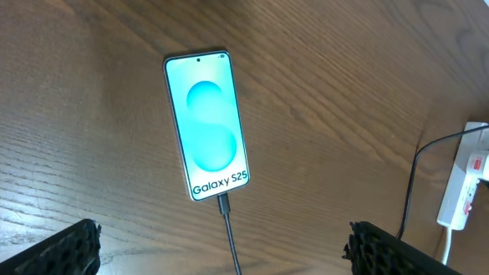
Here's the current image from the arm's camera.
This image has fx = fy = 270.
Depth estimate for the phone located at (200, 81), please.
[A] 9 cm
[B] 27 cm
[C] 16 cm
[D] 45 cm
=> B
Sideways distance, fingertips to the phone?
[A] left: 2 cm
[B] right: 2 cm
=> A
